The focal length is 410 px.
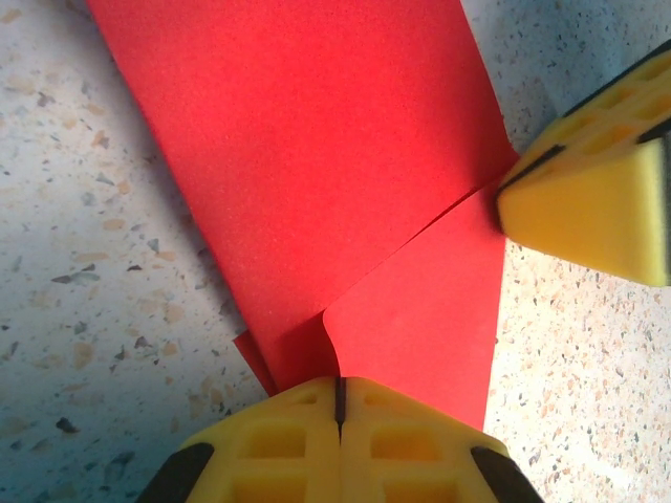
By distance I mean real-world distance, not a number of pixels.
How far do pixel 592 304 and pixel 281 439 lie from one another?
13.2 centimetres

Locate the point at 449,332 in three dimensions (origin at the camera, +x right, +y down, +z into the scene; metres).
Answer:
(0.031, 0.023, 0.112)

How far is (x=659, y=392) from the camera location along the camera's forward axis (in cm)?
17.4

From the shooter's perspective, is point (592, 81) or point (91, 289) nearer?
point (91, 289)

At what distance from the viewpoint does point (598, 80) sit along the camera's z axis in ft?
0.51

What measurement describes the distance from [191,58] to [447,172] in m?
0.07

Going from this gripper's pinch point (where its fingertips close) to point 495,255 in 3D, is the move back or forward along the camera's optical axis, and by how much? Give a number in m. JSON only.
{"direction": "forward", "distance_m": 0.029}

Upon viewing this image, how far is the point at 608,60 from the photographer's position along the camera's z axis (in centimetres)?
15.8

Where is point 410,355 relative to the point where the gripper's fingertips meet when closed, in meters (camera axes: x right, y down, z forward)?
(0.018, -0.007, 0.012)

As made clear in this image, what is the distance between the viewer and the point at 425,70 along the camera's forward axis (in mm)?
110

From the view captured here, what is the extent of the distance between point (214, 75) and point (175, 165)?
0.02 meters

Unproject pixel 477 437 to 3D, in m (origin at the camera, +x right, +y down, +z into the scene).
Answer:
(0.022, 0.029, 0.064)

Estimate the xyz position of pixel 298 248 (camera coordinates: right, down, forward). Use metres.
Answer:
(-0.008, 0.000, 0.091)

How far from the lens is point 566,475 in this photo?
14.0 cm

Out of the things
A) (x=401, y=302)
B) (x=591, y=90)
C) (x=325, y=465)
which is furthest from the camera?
(x=591, y=90)

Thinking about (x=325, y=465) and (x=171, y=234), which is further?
(x=171, y=234)

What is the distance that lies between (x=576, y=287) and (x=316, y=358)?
105 millimetres

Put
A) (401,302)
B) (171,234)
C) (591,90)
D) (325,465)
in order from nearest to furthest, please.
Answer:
(325,465) → (171,234) → (401,302) → (591,90)

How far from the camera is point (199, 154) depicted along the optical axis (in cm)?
8.0

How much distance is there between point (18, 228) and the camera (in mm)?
68

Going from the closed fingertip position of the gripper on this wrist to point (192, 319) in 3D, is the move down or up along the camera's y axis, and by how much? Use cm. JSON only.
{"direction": "up", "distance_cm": 2.1}

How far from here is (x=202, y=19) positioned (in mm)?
81

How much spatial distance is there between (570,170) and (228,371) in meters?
0.09

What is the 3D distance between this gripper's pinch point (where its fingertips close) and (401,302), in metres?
0.03

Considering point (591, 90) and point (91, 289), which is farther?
point (591, 90)

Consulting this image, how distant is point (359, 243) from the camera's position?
0.10 metres

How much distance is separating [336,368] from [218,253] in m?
0.04
